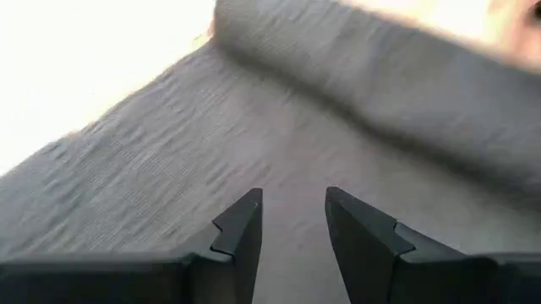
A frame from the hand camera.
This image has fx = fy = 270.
<question>How much do the fingers need to go left or right to get in line with the textured weave at [224, 130]? No need to be exact.</question>
<answer>Left by 4cm</answer>
<question>How far is the textured weave at [224, 130] beyond where the jaws currently end, along the gripper axis? No need to be exact.</question>
<answer>7cm</answer>
